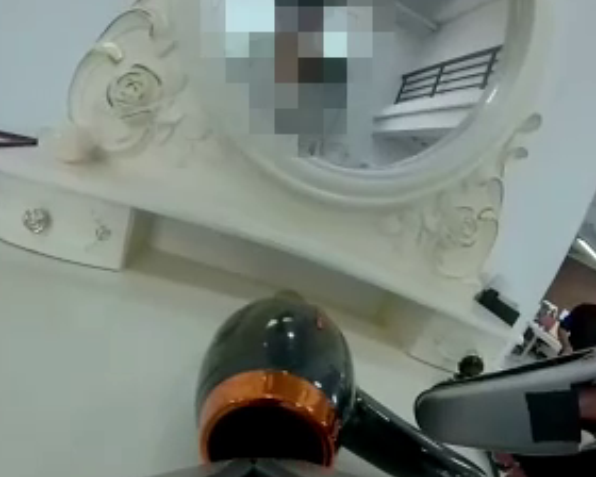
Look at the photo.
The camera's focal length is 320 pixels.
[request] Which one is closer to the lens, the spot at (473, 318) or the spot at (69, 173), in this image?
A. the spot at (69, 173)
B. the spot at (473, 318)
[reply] A.
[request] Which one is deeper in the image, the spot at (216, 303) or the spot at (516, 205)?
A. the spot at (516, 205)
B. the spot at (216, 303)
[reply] A.
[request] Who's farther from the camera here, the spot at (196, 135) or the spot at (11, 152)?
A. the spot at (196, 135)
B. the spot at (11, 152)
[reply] A.
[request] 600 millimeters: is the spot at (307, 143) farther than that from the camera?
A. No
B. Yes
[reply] A.
